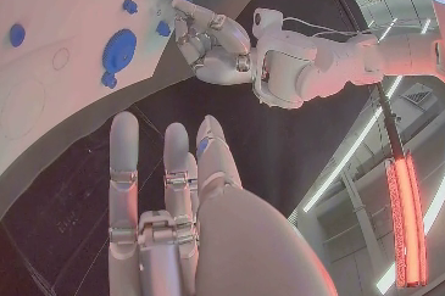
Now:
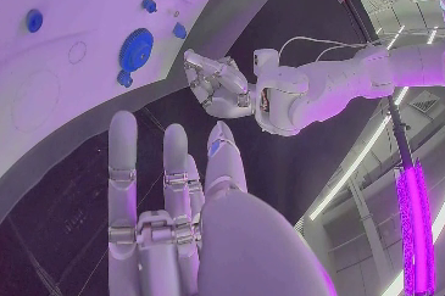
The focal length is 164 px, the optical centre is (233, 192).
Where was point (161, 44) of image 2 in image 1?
[144, 43]
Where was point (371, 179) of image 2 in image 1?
[364, 170]
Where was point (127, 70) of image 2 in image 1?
[111, 71]
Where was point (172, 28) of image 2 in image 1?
[155, 27]
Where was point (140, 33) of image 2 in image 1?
[122, 34]
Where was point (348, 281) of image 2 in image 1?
[342, 272]
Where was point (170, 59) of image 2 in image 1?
[154, 57]
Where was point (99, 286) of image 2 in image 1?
[94, 287]
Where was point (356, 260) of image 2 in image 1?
[350, 250]
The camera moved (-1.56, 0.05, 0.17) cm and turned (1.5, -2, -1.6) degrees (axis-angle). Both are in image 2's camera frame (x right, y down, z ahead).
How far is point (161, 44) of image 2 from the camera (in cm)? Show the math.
Match in image 1: (144, 43)
Lens distortion: too large to triangulate
Estimated depth ≈ 24.4 cm
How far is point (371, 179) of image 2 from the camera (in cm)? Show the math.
Match in image 1: (364, 170)
Lens distortion: too large to triangulate
Estimated depth ≈ 237.5 cm
